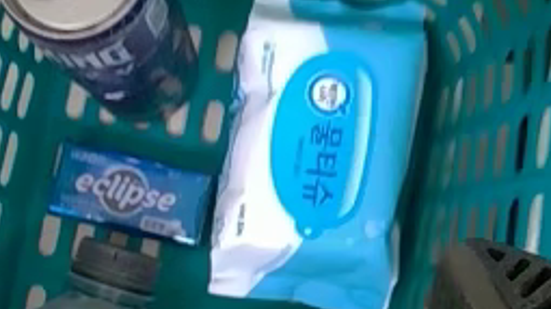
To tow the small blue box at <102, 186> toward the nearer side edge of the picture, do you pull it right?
No.
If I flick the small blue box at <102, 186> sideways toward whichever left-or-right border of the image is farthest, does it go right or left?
Right.
